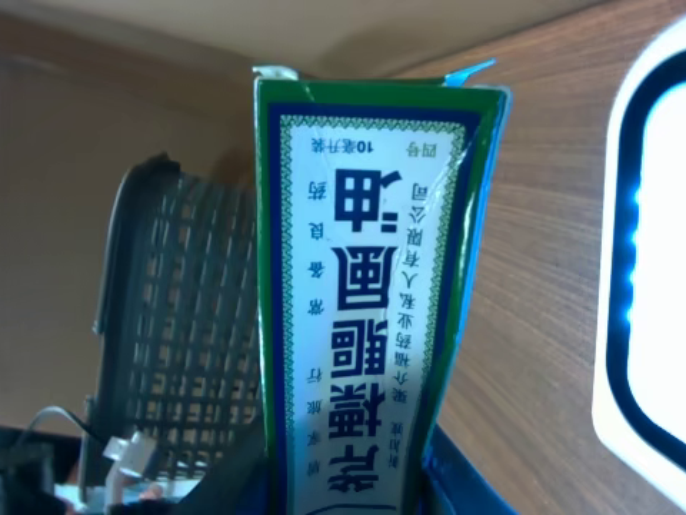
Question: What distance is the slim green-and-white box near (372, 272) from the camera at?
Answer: 64 mm

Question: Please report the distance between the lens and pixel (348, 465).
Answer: 73 mm

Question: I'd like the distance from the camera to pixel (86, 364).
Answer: 909 mm

